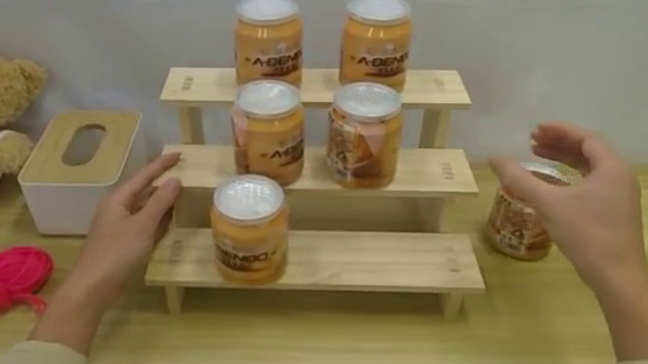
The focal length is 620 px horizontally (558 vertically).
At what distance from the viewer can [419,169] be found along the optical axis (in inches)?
23.90

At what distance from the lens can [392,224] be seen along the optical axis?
72.1cm

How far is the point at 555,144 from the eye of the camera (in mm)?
525

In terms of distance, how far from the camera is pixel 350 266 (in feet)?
1.894

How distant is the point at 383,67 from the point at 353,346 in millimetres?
273

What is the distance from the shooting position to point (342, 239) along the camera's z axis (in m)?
0.597

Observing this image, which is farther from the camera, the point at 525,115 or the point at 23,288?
the point at 525,115

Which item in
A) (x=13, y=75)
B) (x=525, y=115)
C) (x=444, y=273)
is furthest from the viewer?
(x=525, y=115)

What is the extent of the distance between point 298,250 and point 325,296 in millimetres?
57

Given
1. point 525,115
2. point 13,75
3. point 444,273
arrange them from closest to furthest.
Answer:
1. point 444,273
2. point 13,75
3. point 525,115

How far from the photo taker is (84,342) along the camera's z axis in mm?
483

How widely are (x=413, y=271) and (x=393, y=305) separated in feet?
0.171

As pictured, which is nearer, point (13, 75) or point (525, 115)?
point (13, 75)

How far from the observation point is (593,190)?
452 millimetres

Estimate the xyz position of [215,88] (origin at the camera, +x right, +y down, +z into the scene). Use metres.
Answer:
(-0.108, -0.102, 0.603)

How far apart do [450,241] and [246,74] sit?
25.5 centimetres

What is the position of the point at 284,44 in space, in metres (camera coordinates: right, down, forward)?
(-0.035, -0.138, 0.551)

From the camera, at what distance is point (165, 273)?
1.843 ft

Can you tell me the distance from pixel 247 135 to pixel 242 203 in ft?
0.228

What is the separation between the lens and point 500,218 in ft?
2.148

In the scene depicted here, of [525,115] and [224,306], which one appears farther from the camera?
[525,115]

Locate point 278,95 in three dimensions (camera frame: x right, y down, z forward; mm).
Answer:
(-39, -83, 533)

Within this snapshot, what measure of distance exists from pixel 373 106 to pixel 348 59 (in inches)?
2.66
